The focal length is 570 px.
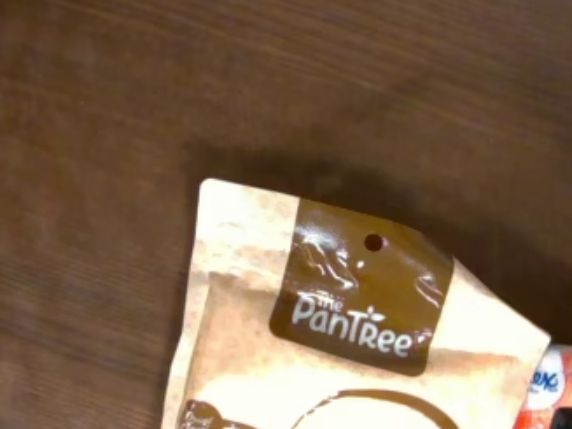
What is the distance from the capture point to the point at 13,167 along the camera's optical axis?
0.274 m

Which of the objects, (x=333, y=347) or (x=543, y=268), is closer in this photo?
(x=333, y=347)

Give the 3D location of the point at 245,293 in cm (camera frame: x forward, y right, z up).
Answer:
(25.7, -1.9, -3.6)

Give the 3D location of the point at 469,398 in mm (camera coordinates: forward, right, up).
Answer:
(239, 78, -78)

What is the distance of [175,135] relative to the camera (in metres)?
0.276

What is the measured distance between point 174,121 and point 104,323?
0.338 ft

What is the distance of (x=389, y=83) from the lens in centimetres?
27.9

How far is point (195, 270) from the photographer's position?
10.40 inches

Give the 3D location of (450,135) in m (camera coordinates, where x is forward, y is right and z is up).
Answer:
(0.277, 0.079, 0.037)

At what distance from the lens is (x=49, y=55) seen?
0.916ft

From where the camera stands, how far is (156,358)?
0.876 ft

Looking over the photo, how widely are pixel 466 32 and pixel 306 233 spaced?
0.422 ft

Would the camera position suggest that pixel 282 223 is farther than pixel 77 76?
No

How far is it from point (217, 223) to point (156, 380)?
0.082 m

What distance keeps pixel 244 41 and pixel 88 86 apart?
0.079 m

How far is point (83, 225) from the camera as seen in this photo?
27.2cm

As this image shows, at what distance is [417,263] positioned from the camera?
238 millimetres

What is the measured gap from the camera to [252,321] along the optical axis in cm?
25.2

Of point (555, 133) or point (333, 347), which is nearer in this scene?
point (333, 347)

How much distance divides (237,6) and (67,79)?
9.1 centimetres

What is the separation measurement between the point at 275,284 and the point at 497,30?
0.163 metres
